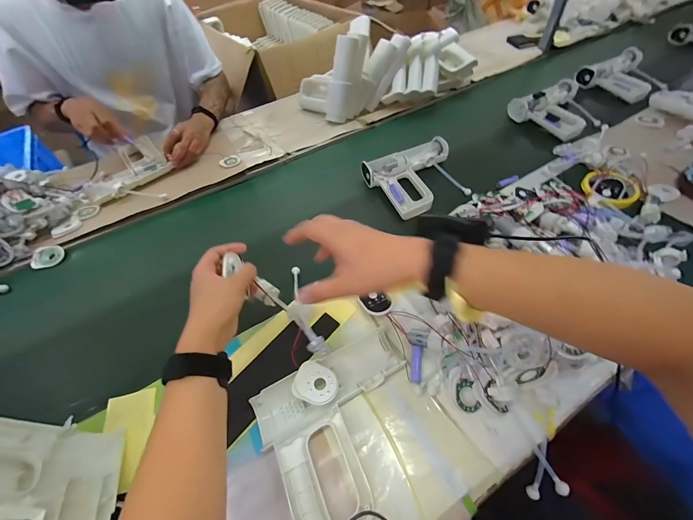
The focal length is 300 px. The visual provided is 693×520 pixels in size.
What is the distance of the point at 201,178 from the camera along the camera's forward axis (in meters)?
0.764

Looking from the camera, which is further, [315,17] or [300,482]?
[315,17]

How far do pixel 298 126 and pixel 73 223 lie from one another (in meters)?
0.627

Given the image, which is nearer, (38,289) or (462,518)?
(462,518)

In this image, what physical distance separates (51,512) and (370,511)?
31.6 centimetres

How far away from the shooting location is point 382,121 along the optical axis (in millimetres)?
876

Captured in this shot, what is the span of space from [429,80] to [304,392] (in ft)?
2.965

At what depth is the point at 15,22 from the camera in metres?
0.698

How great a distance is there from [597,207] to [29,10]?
1.319 metres

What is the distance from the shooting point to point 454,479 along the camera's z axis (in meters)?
0.349

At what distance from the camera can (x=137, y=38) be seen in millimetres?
816

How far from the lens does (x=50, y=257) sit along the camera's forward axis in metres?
0.618

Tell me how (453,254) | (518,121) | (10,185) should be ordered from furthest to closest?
(518,121)
(10,185)
(453,254)

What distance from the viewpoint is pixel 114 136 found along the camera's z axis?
74.8 cm

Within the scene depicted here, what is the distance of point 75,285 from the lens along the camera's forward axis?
1.910 feet

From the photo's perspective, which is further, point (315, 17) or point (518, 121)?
point (315, 17)

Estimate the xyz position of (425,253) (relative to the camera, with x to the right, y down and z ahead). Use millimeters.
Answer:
(63, -5, 240)

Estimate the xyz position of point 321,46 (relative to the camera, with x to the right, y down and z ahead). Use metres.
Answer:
(-0.084, -0.720, 1.011)

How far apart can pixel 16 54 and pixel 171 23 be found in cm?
36.9

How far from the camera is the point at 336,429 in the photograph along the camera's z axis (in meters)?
0.361

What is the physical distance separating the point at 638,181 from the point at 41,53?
1.397 m

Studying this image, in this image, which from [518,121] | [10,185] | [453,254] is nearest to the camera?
[453,254]

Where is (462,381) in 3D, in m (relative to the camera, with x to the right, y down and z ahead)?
(0.154, 0.161, 0.398)
